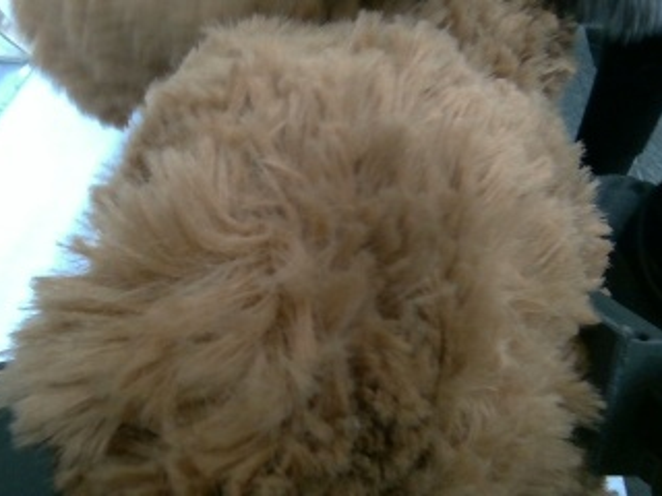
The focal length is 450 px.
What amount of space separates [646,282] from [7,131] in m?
0.373

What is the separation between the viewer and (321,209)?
6.6 centimetres

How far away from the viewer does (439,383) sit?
0.203 feet

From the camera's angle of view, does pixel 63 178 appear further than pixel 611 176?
No

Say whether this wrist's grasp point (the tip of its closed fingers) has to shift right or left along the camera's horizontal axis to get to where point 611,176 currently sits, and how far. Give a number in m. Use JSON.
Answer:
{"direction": "right", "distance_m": 0.221}

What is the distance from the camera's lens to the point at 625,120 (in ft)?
1.435

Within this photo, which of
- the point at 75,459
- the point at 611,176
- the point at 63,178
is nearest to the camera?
the point at 75,459

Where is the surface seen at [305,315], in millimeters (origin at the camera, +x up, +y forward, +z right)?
(-9, 61, -4)

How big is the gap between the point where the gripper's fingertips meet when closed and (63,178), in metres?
0.175

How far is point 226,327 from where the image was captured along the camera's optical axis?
0.059 meters

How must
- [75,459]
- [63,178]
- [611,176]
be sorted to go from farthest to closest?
[611,176] > [63,178] > [75,459]

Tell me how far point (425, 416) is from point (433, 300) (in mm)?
16

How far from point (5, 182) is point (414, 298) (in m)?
0.236

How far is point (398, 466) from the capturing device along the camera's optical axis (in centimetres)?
5.9

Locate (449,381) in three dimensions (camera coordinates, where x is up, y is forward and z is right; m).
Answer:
(-0.018, 0.062, 0.016)

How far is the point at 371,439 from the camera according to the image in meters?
0.058

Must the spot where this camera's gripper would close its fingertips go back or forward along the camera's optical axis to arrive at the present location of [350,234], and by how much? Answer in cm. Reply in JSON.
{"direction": "back", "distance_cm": 4.9}

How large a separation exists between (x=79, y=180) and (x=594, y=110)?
1.474 feet

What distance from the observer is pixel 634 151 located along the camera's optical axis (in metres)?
0.474

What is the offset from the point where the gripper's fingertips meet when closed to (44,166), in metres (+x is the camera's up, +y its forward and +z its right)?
(0.050, 0.106, -0.148)

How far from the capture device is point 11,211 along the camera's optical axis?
206 millimetres

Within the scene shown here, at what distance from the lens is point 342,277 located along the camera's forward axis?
6.4cm

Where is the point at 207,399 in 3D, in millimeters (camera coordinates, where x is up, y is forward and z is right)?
(-19, 56, -16)

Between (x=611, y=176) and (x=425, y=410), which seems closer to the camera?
(x=425, y=410)

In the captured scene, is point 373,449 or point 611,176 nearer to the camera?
point 373,449

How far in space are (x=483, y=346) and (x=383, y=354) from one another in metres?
0.015
